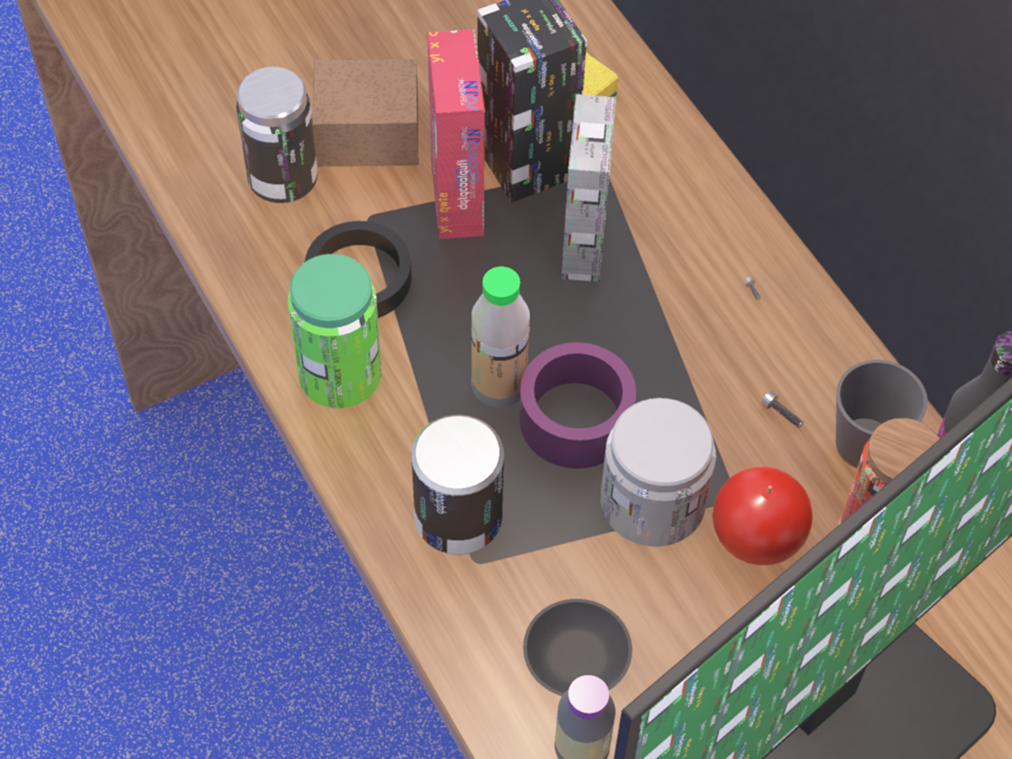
How far apart are the box near x=588, y=186 and the cup near x=874, y=403 in real space, point to point in m? Answer in JSON.
Answer:
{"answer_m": 0.3}
Work out how far the box near x=588, y=186 is from the camera's viewpoint. Give it in m. Answer in JSON.
Answer:
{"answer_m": 1.6}
I'd like the distance from the camera to point x=164, y=312. Give it in m. Answer in JSON.
Answer:
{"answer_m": 2.5}
Which would the camera see as farther away: the jar near x=335, y=331 or point x=675, y=729? Answer in JSON.
Answer:
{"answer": "jar near x=335, y=331"}
